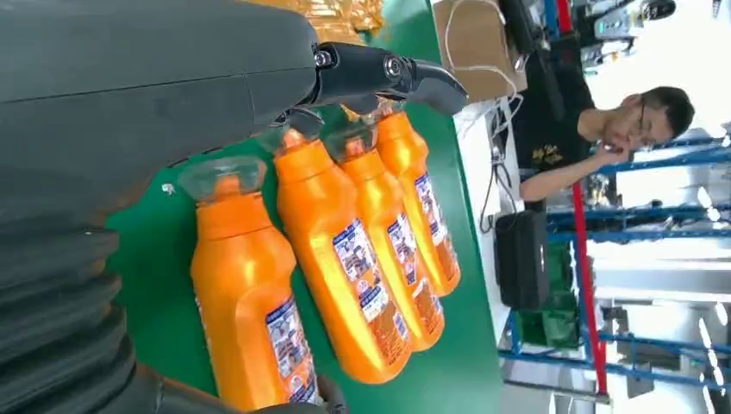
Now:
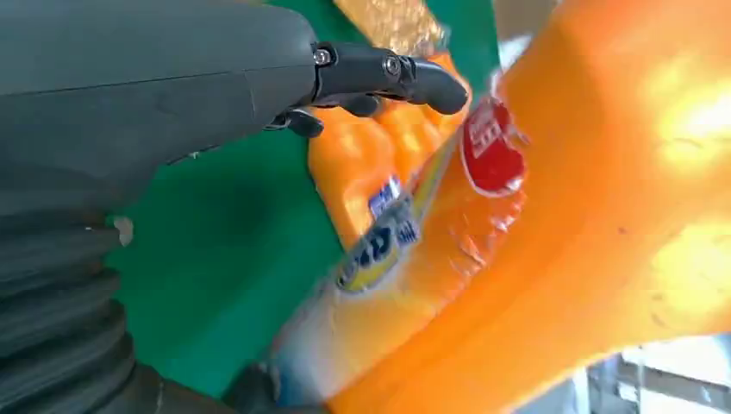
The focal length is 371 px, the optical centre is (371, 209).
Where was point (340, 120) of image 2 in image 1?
[307, 165]
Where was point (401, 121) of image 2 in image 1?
[363, 170]
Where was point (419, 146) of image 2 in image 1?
[379, 193]
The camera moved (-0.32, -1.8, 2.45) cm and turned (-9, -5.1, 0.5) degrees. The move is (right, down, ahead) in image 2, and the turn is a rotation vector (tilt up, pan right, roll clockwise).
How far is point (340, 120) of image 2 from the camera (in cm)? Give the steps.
In image 1: (307, 165)
Lens distortion: small
Without the rotation = (307, 165) rotated by (9, 5.1, -0.5) degrees = (339, 106)
Disparity in y = 106 - 120 = -14 px
Pixels from centre = 106 - 209 = -103 px
Depth = (focal length * move down - pixels from centre * move ahead) / disparity = (371 * (-1.8) - (-103) * 2.45) / (-14) = (-667.8 - (-252.35)) / (-14) = -415.45 / (-14) = 29.7 cm
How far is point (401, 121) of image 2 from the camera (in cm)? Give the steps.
In image 1: (363, 170)
Lens distortion: small
Without the rotation = (363, 170) rotated by (9, 5.1, -0.5) degrees = (396, 109)
Disparity in y = 109 - 121 = -12 px
Pixels from centre = 109 - 209 = -100 px
Depth = (focal length * move down - pixels from centre * move ahead) / disparity = (371 * (-1.8) - (-100) * 2.45) / (-12) = (-667.8 - (-245)) / (-12) = -422.8 / (-12) = 35.2 cm
